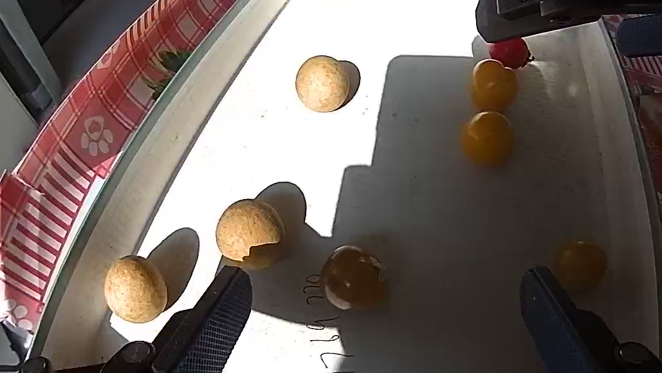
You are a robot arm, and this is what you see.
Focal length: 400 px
Operator: Is the small dark brown fruit seen at (x=350, y=276) more than 1 cm in width?
a) No b) Yes
Robot: b) Yes
Operator: Can you tell how far the yellow cherry tomato seen at (x=486, y=140) is from the camera?
a) 3.7 cm b) 7.6 cm c) 16.0 cm
Robot: c) 16.0 cm
Operator: In this image, is the yellow cherry tomato seen at (x=486, y=140) narrower than 5.3 cm?
a) Yes b) No
Robot: a) Yes
Operator: Using depth, how far is the yellow cherry tomato seen at (x=486, y=140) from the small dark brown fruit seen at (x=350, y=276)?
a) 4.5 cm b) 7.9 cm
Robot: b) 7.9 cm
